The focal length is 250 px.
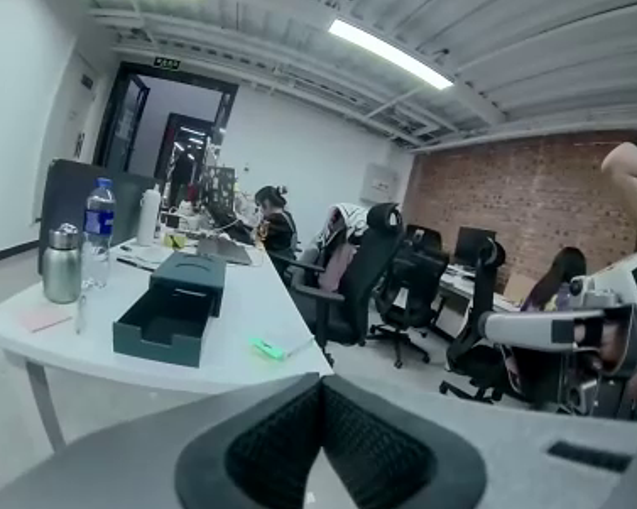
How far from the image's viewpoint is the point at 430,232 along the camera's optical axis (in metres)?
1.977

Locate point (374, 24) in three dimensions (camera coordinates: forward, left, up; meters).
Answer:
(1.957, -0.538, 2.246)

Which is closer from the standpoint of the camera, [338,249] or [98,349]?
[98,349]

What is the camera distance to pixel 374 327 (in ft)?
7.852

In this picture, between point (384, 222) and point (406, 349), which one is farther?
point (406, 349)

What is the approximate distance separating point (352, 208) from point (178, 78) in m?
3.480

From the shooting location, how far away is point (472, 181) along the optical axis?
3172mm

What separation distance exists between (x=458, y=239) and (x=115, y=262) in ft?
10.489

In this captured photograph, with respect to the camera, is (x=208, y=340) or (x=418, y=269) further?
(x=418, y=269)

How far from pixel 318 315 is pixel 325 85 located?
3.447 metres

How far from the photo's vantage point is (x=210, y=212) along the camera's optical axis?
154.5 cm

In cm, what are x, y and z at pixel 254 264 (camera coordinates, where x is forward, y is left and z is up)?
(103.0, 26.5, -4.2)

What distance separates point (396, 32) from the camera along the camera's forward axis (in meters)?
1.999

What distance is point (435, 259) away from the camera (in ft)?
6.271

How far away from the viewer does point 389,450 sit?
0.062m

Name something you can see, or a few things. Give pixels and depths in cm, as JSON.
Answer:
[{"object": "red brick wall", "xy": [528, 190], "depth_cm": 236.5}]

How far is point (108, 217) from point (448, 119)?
4273 mm

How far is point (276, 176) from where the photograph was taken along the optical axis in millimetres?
3871
